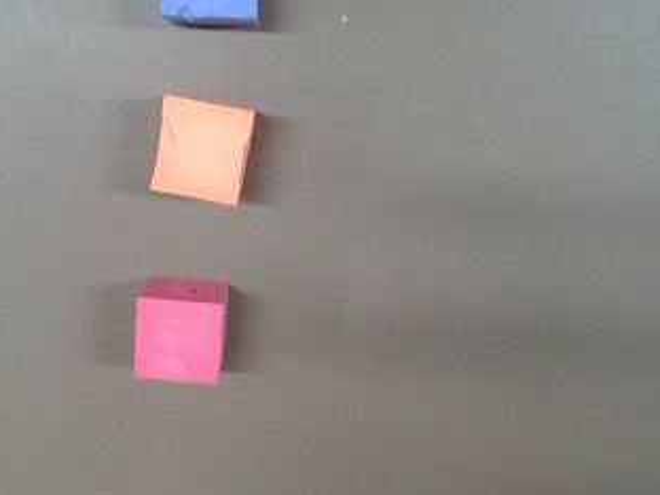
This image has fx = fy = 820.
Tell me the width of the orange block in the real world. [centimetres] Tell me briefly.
5.7 centimeters or so.

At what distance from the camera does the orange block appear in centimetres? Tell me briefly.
I'd say 53.9 centimeters.

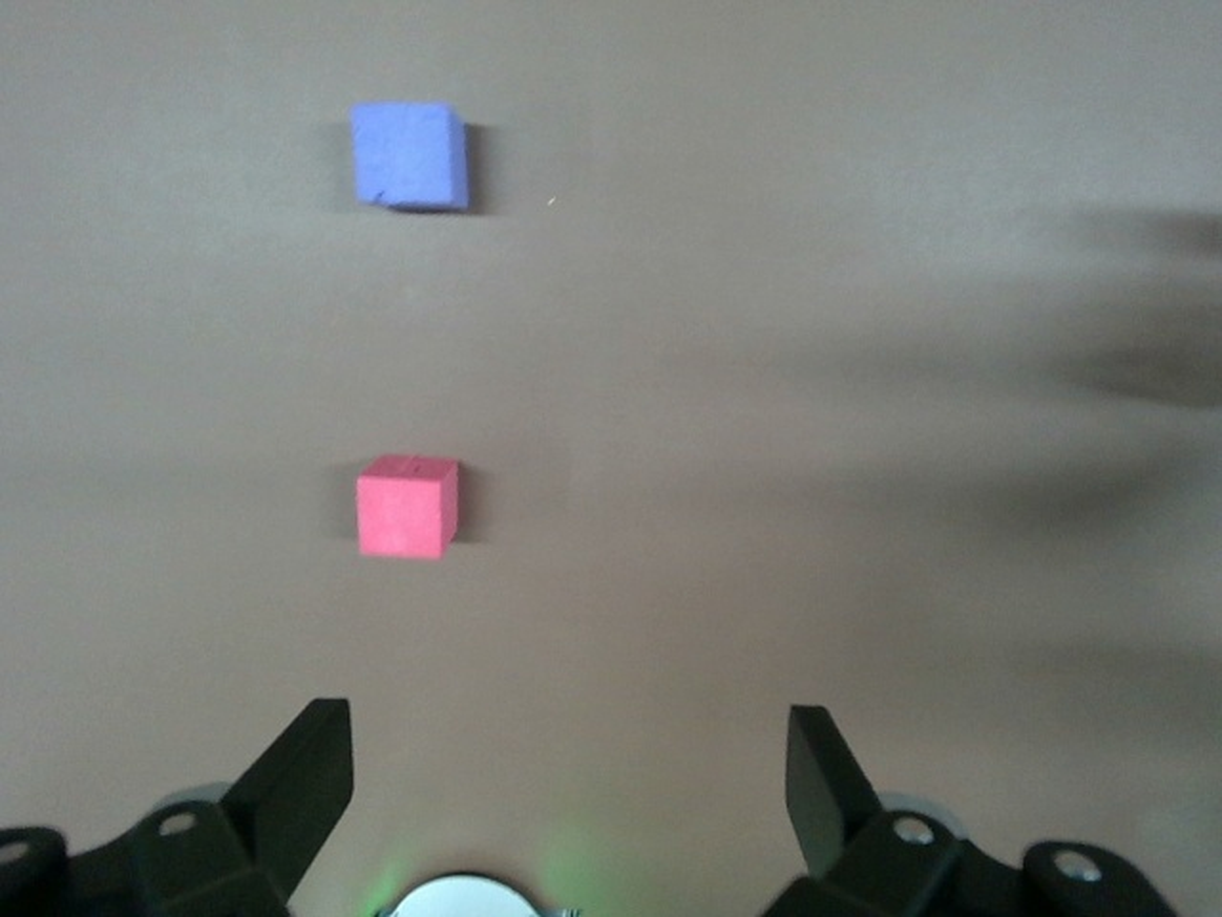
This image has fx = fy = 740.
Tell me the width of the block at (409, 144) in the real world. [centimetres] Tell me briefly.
7.0 centimeters or so.

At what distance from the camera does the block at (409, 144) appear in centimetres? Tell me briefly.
I'd say 46.4 centimeters.

